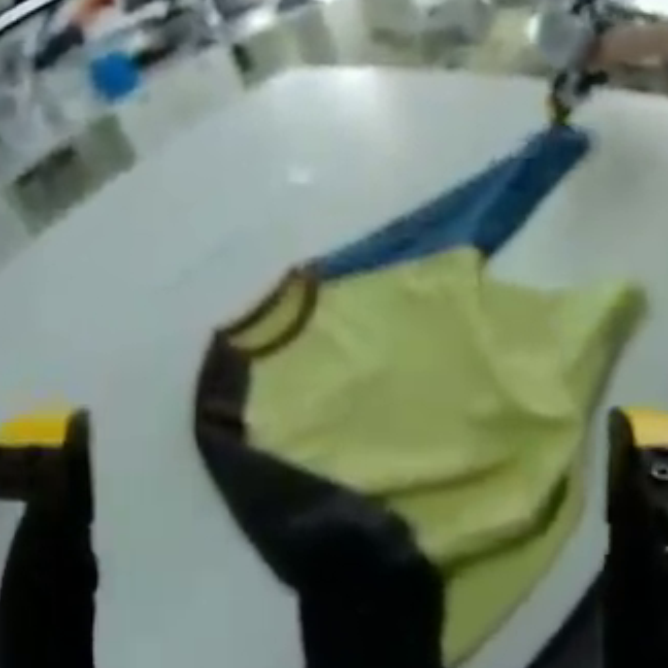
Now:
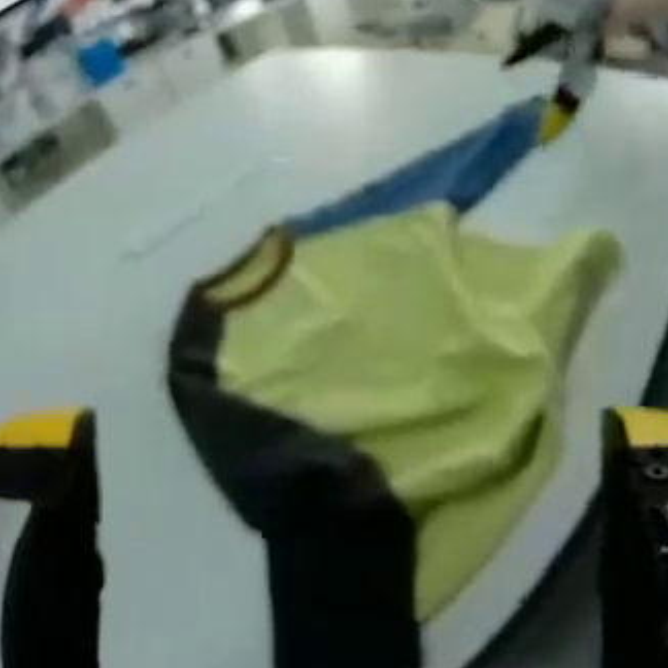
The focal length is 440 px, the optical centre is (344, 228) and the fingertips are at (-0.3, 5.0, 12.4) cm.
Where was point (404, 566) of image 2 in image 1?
[432, 621]
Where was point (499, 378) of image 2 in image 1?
[528, 438]
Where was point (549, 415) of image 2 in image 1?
[574, 474]
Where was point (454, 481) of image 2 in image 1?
[482, 542]
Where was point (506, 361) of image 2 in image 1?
[535, 422]
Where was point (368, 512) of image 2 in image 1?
[396, 571]
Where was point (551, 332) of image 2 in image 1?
[580, 390]
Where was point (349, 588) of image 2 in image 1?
[379, 641]
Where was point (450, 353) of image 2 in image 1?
[479, 412]
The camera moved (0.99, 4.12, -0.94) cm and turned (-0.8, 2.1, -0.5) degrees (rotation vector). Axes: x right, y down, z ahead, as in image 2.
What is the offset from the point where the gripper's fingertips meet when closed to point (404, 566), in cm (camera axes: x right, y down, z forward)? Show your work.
In image 1: (432, 621)
Lens distortion: too large to triangulate
Depth by eye ≈ 20.3 cm
Right of the camera ≈ 3.6 cm
Down from the camera ≈ 20.1 cm
From the fingertips = (right, down, depth) - fingertips = (3.6, 20.1, 20.3) - (-0.3, 5.0, 12.4) = (3.9, 15.1, 7.9) cm
Between the fingers? no
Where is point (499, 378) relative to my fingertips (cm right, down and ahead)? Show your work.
In image 1: (528, 438)
Lens distortion: too large to triangulate
Depth by eye ≈ 27.9 cm
Right of the camera ≈ 10.8 cm
Down from the camera ≈ 10.4 cm
From the fingertips = (right, down, depth) - fingertips = (10.8, 10.4, 27.9) - (-0.3, 5.0, 12.4) = (11.1, 5.4, 15.5) cm
Between the fingers? no
